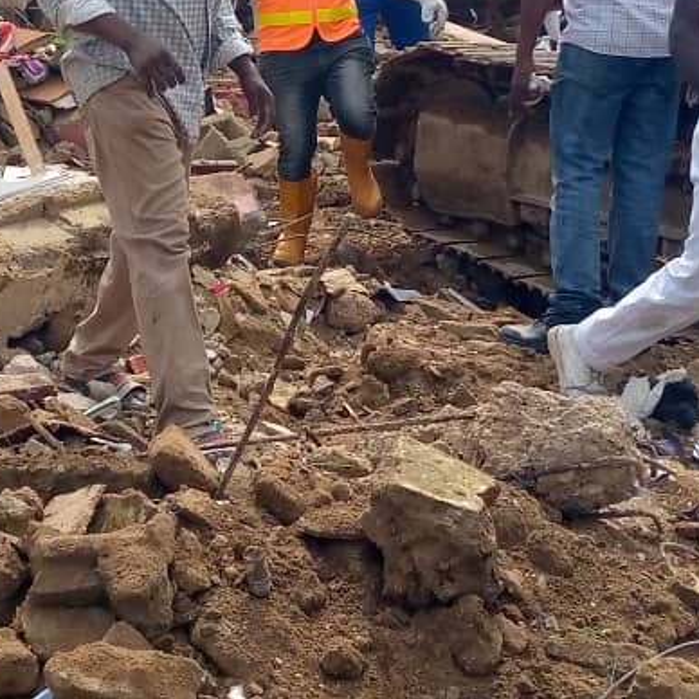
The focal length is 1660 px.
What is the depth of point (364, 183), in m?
7.703
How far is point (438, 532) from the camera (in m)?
3.330
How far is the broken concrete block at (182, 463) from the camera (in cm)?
377.5
